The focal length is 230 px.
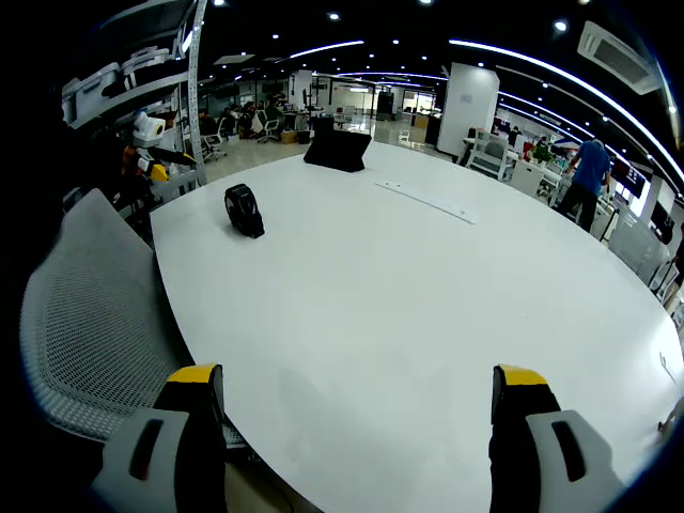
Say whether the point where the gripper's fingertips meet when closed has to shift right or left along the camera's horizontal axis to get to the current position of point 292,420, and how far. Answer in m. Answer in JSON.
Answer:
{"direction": "left", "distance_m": 0.061}

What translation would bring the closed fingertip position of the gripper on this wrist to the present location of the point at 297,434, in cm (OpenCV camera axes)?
(-5.4, 10.1, 3.9)

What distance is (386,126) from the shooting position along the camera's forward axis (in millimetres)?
5260

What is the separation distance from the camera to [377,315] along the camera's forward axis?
0.926 ft

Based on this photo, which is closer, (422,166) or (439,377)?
(439,377)

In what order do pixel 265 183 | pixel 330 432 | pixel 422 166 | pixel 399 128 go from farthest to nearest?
pixel 399 128
pixel 422 166
pixel 265 183
pixel 330 432

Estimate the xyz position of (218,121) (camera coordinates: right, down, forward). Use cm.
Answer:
(-291.0, -310.5, 363.9)

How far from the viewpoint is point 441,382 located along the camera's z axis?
213 mm

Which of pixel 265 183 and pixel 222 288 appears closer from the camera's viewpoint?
pixel 222 288

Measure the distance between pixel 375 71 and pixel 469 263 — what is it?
7.253 meters

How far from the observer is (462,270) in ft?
1.177

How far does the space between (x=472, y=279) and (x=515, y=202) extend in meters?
0.609

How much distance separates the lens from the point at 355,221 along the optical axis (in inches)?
17.92

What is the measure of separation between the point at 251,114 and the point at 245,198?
5.764m

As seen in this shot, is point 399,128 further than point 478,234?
Yes

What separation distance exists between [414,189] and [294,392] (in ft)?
1.964

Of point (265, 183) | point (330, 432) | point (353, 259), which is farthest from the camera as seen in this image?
point (265, 183)

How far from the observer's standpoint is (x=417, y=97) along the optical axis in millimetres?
4925

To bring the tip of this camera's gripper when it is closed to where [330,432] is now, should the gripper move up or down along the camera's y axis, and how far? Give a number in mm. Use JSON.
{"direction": "down", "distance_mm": 99}

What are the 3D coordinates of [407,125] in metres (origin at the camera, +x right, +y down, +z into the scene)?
(1.611, -3.881, 5.452)

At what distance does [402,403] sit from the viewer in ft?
0.642

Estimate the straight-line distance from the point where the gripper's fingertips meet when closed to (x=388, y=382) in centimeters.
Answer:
11.6

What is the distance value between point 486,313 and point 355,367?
209 mm

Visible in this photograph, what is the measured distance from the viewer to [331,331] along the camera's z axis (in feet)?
0.855

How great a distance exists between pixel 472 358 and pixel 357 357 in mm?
145

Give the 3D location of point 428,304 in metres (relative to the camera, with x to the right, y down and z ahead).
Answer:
(0.108, 0.058, 0.300)

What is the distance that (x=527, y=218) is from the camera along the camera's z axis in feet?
1.919
